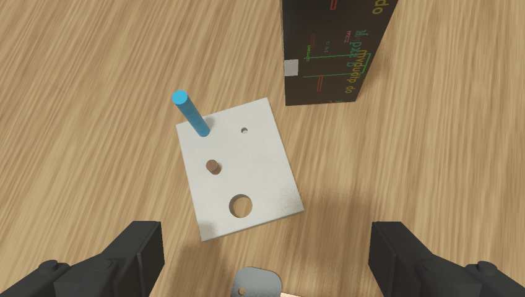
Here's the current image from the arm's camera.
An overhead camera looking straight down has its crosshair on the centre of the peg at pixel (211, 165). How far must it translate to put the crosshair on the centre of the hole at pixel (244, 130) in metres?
0.03
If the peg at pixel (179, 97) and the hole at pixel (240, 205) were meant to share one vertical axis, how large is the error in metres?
0.05
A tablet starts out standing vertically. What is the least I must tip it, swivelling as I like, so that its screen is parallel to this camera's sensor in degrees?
72
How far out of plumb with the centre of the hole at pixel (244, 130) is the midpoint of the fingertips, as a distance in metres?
0.07
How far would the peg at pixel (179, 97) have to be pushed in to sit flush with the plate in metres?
0.05
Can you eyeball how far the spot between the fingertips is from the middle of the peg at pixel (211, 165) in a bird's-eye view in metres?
0.06
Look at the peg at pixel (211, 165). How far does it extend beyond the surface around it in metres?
0.01
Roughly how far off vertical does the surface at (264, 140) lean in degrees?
90
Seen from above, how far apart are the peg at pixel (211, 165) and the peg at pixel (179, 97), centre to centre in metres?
0.03
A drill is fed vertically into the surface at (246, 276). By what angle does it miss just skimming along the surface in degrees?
90
